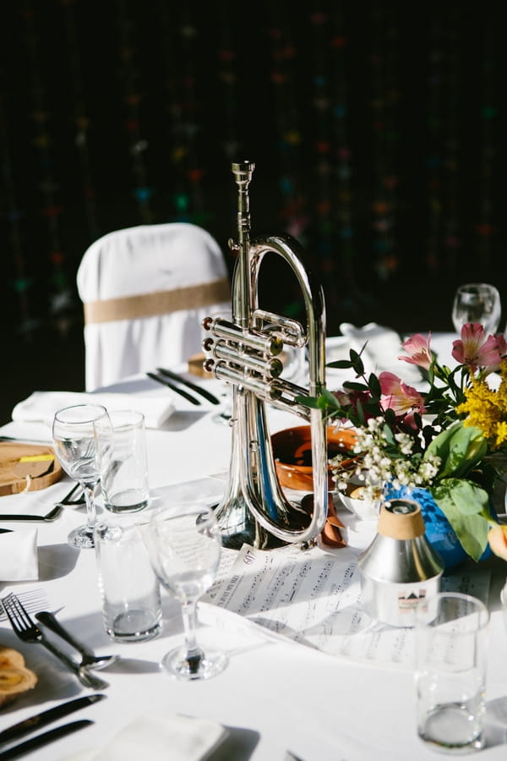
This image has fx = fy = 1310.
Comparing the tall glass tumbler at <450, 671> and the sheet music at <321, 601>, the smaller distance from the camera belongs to the tall glass tumbler.
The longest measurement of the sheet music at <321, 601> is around thirty centimetres.
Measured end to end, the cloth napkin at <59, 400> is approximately twenty-four centimetres.
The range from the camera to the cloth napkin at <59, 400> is two hundred two centimetres.
